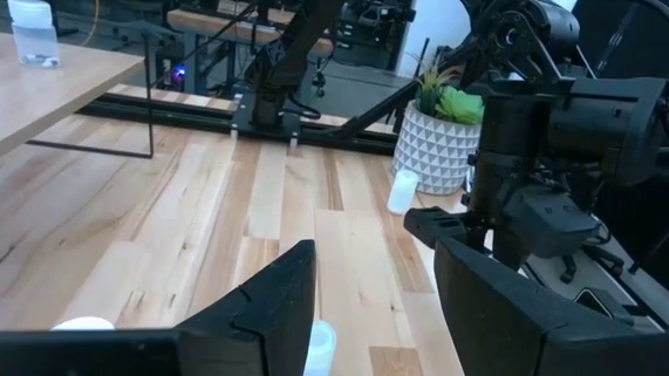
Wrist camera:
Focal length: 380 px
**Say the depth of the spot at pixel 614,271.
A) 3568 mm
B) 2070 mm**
B)

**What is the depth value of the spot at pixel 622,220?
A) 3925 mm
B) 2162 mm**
B)

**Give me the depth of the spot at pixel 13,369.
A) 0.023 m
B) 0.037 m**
B)

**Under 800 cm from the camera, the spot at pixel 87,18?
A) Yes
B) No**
A)

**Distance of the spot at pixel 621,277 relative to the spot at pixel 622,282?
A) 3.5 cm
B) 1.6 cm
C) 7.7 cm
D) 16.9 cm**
A)

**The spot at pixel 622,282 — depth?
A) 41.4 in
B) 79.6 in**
B)

